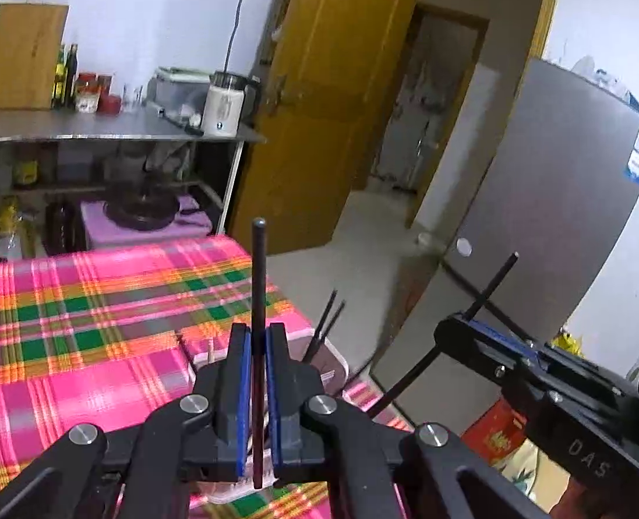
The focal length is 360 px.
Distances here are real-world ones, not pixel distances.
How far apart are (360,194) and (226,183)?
223.4cm

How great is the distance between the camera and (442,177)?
2.94m

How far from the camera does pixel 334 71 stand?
156.5cm

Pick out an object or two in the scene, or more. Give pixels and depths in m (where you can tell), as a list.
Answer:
- grey fridge [555, 206]: 0.894 m
- dark chopstick [258, 276]

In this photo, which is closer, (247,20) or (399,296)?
(247,20)

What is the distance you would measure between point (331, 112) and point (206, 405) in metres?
1.81

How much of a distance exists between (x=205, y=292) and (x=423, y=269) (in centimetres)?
225.9

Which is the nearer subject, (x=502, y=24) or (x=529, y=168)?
(x=529, y=168)

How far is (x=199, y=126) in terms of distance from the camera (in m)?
1.28

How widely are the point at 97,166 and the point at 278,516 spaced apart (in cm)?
148.5

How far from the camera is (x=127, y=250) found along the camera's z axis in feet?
1.92

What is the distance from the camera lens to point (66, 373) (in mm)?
341

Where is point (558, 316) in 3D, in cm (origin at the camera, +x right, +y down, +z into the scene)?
(75.2, 18.2, 92.5)

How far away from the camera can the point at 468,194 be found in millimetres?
2797

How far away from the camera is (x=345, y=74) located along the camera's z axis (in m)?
1.62

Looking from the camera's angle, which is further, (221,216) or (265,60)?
(265,60)

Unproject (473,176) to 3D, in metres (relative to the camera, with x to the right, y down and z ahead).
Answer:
(1.297, -0.657, 2.731)

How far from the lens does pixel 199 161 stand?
65.33 inches
